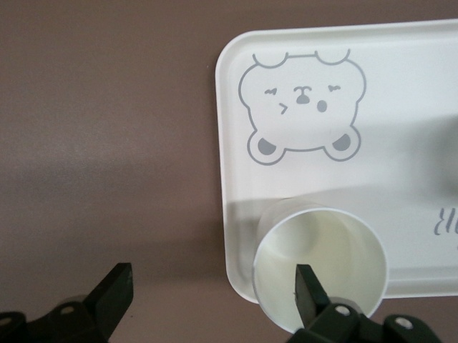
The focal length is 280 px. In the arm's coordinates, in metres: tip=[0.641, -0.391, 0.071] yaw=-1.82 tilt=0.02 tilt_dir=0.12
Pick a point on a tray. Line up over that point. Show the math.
Tray: pixel (338, 116)
Going straight down, the gripper lands at: (220, 240)
Offset right in the picture ~ 0.099 m
Offset up in the picture ~ 0.105 m
Picture right, in the arm's axes = (cos(yaw), sin(yaw)) = (cos(-1.82), sin(-1.82)) = (-0.247, -0.969)
Picture up, in the arm's axes = (-sin(yaw), cos(yaw)) = (0.969, -0.247)
Move = offset right * picture right + offset up * picture up = 0.099 * (-0.247, -0.969) + 0.105 * (0.969, -0.247) = (0.077, -0.122) m
Target = tip + move = (0.641, -0.391) + (0.077, -0.122) = (0.718, -0.513) m
Distance to move = sqrt(0.077**2 + (-0.122)**2) = 0.144 m
Lined up already (within 0.02 m)? 0.144 >= 0.02, so no
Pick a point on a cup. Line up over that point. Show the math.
Cup: pixel (301, 231)
Going straight down, the gripper lands at: (220, 240)
Offset right in the picture ~ 0.070 m
Offset up in the picture ~ 0.008 m
Picture right, in the arm's axes = (cos(yaw), sin(yaw)) = (cos(-1.82), sin(-1.82)) = (-0.247, -0.969)
Picture up, in the arm's axes = (-sin(yaw), cos(yaw)) = (0.969, -0.247)
Move = offset right * picture right + offset up * picture up = 0.070 * (-0.247, -0.969) + 0.008 * (0.969, -0.247) = (-0.010, -0.070) m
Target = tip + move = (0.641, -0.391) + (-0.010, -0.070) = (0.631, -0.461) m
Distance to move = sqrt((-0.010)**2 + (-0.070)**2) = 0.071 m
Lined up already (within 0.02 m)? 0.071 >= 0.02, so no
